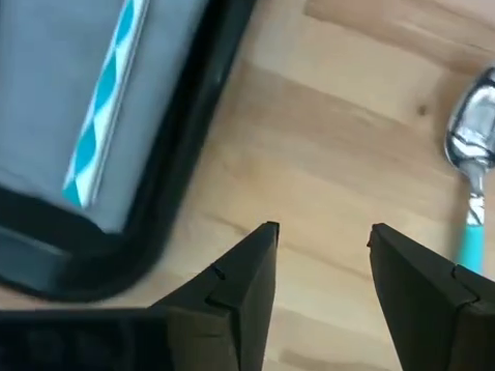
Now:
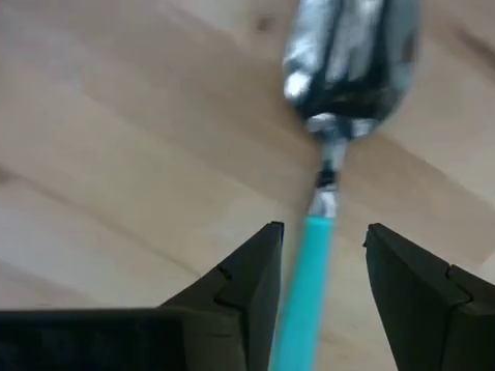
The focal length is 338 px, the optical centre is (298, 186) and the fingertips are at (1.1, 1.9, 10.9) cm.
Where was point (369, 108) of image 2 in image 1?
out of view
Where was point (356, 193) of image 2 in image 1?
out of view
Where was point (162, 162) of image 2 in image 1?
[357, 207]
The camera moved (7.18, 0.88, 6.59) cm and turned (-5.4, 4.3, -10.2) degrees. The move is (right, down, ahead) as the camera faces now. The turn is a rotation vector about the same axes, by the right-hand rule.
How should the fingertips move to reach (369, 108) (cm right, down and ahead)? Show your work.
Same point in image 1: out of view, so can't triangulate
Estimated depth ~ 11.1 cm
Right of the camera = (x - centre x) * depth / focal length = (369 - 298) * 11.1 / 338 = 2.3 cm
Down from the camera = (y - centre y) * depth / focal length = (108 - 186) * 11.1 / 338 = -2.6 cm
Offset = (right, down, depth) - fingertips = (2.3, -2.6, 11.1) - (1.1, 1.9, 10.9) = (1.2, -4.5, 0.2) cm
Between the fingers? no
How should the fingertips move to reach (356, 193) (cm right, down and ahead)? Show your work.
Same point in image 1: out of view, so can't triangulate
Estimated depth ~ 13.1 cm
Right of the camera = (x - centre x) * depth / focal length = (356 - 298) * 13.1 / 338 = 2.2 cm
Down from the camera = (y - centre y) * depth / focal length = (193 - 186) * 13.1 / 338 = 0.3 cm
Offset = (right, down, depth) - fingertips = (2.2, 0.3, 13.1) - (1.1, 1.9, 10.9) = (1.1, -1.6, 2.2) cm
Between the fingers? no
